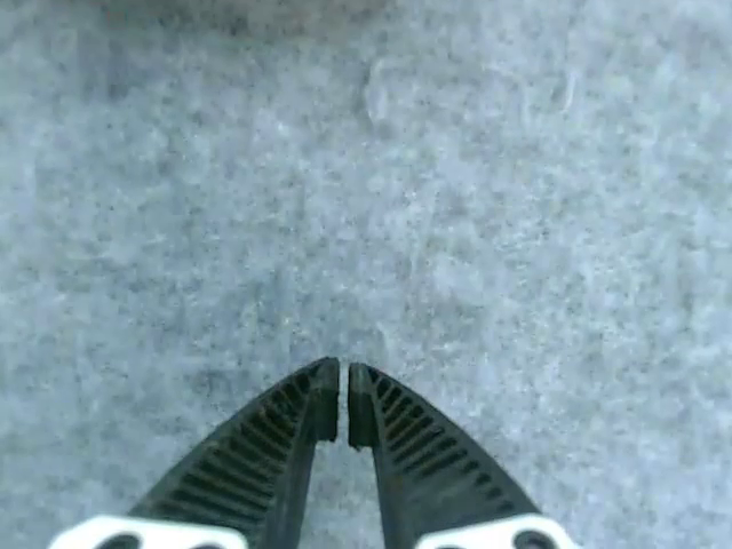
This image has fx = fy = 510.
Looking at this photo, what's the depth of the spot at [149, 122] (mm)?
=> 148 mm
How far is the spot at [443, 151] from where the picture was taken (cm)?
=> 14.4 cm
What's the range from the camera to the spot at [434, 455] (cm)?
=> 9.3 cm
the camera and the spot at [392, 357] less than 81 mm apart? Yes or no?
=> No
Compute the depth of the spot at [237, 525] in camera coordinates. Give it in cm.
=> 7.7 cm
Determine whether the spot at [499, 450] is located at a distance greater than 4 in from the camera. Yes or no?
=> Yes
